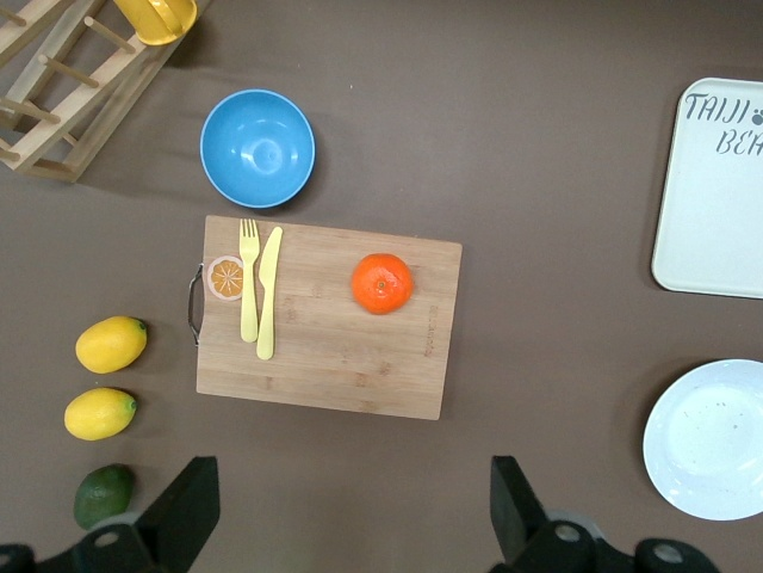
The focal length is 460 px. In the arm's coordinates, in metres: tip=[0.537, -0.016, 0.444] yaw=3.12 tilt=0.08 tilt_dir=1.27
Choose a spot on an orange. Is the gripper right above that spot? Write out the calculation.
Orange: pixel (383, 279)
Where the gripper would land: (383, 290)
Error right in the image ≈ 0.000 m
Error up in the image ≈ 0.013 m
Image right, in the arm's axes = (cos(yaw), sin(yaw)) = (cos(3.12), sin(3.12)) = (-1.000, 0.022)
Image up, in the arm's axes = (-sin(yaw), cos(yaw)) = (-0.022, -1.000)
Move = error right · image right + error up · image up = 0.000 · (-1.000, 0.022) + 0.013 · (-0.022, -1.000) = (0.000, -0.013) m
Target = tip + move = (0.537, -0.016) + (0.000, -0.013) = (0.537, -0.029) m
Distance to move = √(0.000² + (-0.013)²) = 0.013 m
Lined up (within 0.02 m)? 0.013 < 0.02, so yes
